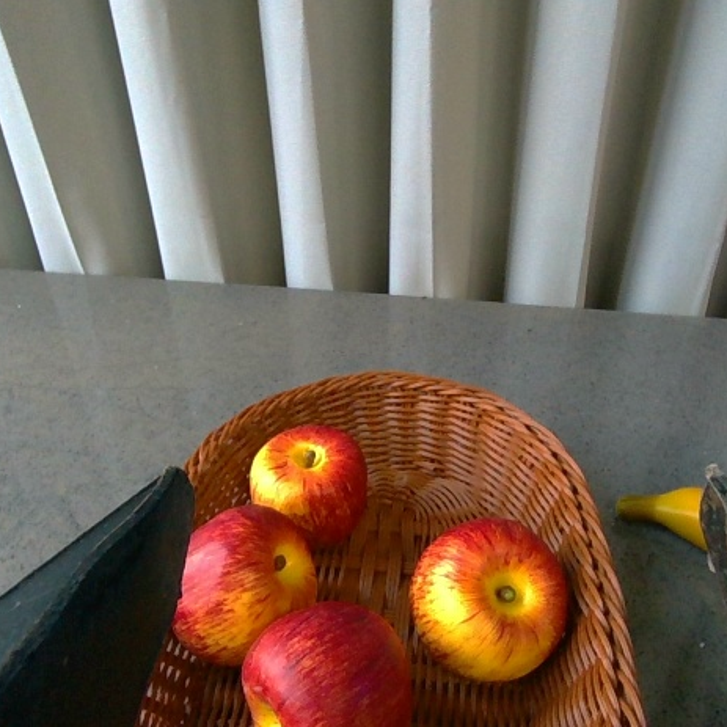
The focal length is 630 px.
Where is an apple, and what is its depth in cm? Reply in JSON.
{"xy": [330, 664], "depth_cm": 23.2}
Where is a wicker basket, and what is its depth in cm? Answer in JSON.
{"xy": [456, 456], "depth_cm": 42.9}
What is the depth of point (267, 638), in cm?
24.7
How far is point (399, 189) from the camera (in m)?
0.63
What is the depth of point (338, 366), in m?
0.58
